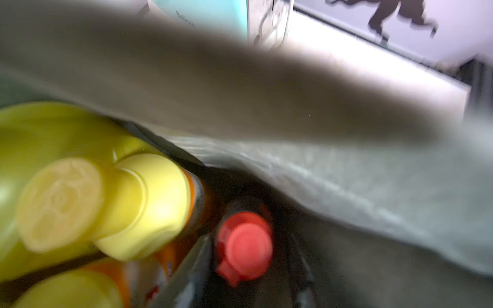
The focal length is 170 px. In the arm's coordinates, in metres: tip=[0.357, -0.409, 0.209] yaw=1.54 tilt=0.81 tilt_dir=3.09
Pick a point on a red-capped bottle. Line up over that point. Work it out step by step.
Red-capped bottle: pixel (245, 244)
Going straight down, the gripper lands at: (248, 245)
Error right in the picture ≈ -0.002 m
Error up in the picture ≈ 0.004 m
Picture right, in the arm's axes = (cos(yaw), sin(yaw)) = (cos(1.54), sin(1.54)) = (0.031, 1.000)
Picture up, in the arm's axes = (-sin(yaw), cos(yaw)) = (-1.000, 0.031)
Move = error right * picture right + error up * picture up = -0.002 * (0.031, 1.000) + 0.004 * (-1.000, 0.031) = (-0.004, -0.002) m
New position = tip + move = (0.357, -0.409) + (-0.004, -0.002) = (0.353, -0.411) m
Length of the move = sqrt((-0.004)^2 + (-0.002)^2) = 0.004 m
Lined up to begin with (within 0.02 m)? 0.004 < 0.02, so yes
